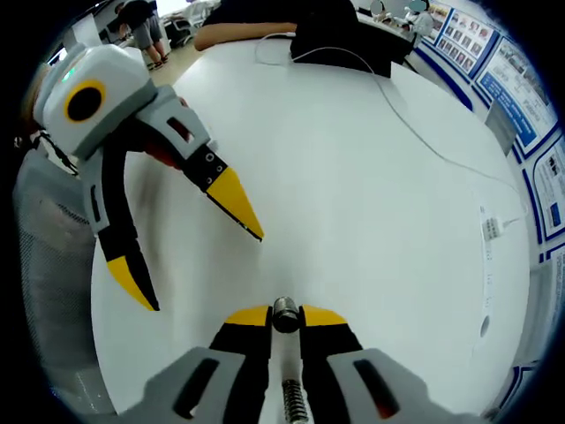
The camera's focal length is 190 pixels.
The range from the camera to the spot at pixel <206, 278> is 14.4 centimeters.
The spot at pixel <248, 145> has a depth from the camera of 19.0 centimeters.
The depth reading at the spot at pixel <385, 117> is 22.7 centimeters.
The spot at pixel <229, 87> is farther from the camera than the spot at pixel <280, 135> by 3.1 centimeters.
